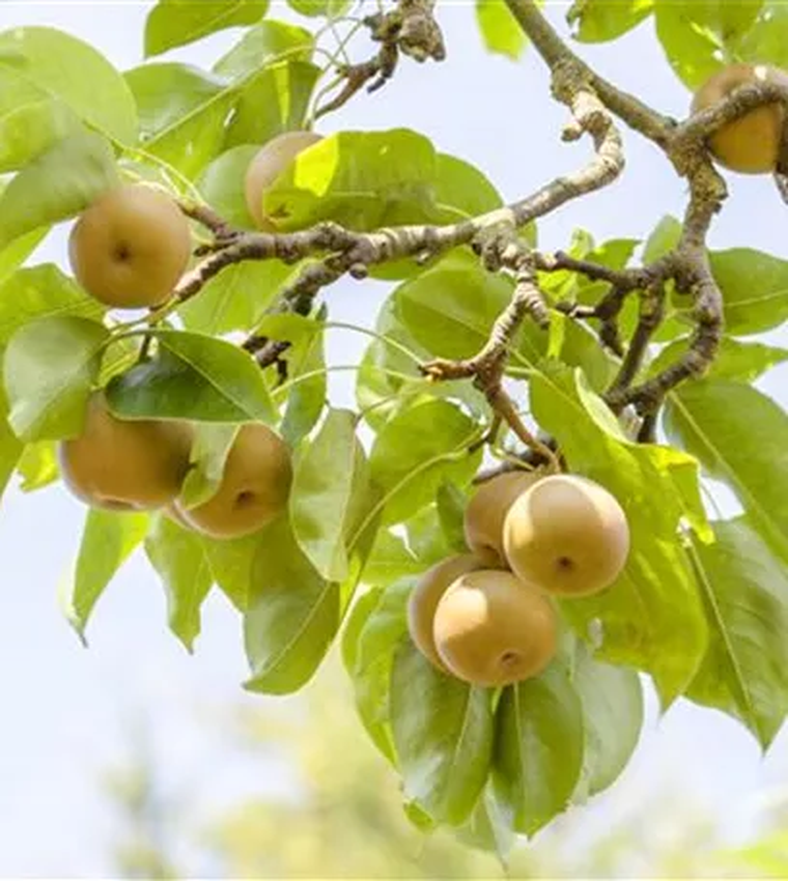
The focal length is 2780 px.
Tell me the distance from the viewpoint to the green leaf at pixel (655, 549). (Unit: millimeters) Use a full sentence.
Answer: The camera sees the green leaf at pixel (655, 549) at a depth of 1468 mm.
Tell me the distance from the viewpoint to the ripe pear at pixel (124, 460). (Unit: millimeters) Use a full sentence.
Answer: The camera sees the ripe pear at pixel (124, 460) at a depth of 1407 mm.
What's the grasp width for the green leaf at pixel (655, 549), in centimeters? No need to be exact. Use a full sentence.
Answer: The physical width of the green leaf at pixel (655, 549) comes out to 9 cm.
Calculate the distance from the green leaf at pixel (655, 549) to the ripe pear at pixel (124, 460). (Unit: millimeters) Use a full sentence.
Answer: The straight-line distance between the green leaf at pixel (655, 549) and the ripe pear at pixel (124, 460) is 285 mm.
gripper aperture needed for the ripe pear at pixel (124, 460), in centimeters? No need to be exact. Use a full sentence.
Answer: The span of the ripe pear at pixel (124, 460) from edge to edge is 7 cm.
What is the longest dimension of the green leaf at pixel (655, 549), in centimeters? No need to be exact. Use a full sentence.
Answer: End to end, the green leaf at pixel (655, 549) spans about 18 cm.
